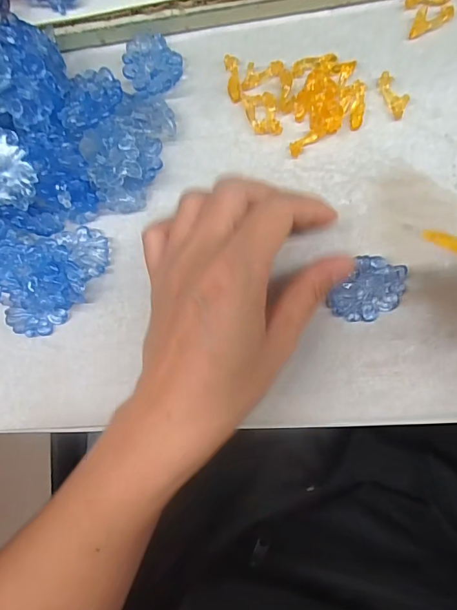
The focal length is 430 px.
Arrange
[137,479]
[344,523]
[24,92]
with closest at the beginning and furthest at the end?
[137,479]
[24,92]
[344,523]

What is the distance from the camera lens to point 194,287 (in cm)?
16.6

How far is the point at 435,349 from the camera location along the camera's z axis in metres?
0.21

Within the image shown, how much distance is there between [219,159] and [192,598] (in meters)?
0.23

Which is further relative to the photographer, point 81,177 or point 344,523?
point 344,523

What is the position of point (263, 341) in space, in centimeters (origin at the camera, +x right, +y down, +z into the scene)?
(1.4, 1.5, 16.9)

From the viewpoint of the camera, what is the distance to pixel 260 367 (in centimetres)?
17.0

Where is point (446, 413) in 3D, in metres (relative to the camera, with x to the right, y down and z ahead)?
(0.107, 0.053, 0.208)

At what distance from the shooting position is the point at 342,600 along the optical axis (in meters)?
0.23

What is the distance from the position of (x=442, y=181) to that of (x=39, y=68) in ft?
0.67

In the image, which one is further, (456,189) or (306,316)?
(456,189)

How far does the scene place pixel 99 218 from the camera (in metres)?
0.24

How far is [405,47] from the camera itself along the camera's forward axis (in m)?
0.22

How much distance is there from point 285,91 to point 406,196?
8.4 centimetres

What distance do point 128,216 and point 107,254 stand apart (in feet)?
0.08

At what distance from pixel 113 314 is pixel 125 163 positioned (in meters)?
0.08

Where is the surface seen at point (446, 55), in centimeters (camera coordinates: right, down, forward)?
(11.2, -12.7, 21.7)

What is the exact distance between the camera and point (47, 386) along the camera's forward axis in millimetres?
235

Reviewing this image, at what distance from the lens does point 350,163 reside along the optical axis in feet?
0.72

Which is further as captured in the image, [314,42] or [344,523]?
[344,523]

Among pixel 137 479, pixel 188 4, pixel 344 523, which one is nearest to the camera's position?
pixel 137 479

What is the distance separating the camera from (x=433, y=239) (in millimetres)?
158

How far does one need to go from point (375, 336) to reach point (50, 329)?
0.17 metres
